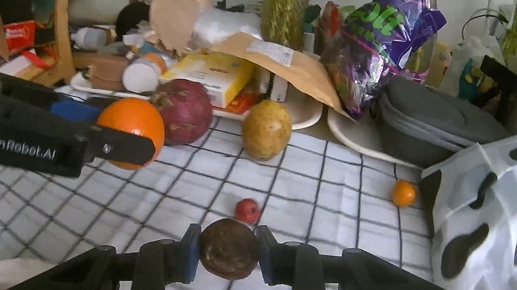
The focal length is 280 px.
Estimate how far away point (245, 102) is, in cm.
38.2
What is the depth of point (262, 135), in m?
0.277
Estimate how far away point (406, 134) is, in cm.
25.6
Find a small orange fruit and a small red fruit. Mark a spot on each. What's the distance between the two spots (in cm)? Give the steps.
Small orange fruit: at (403, 192), depth ≈ 24.4 cm
Small red fruit: at (247, 211), depth ≈ 23.7 cm
Offset in the image plane ≈ 16.2 cm
Depth offset = 24.4 - 23.7 = 0.7 cm
Straight-line distance = √(offset in the image plane² + depth offset²) = √(16.2² + 0.7²) = 16.2 cm
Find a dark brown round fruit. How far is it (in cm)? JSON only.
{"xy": [229, 253], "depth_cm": 12.6}
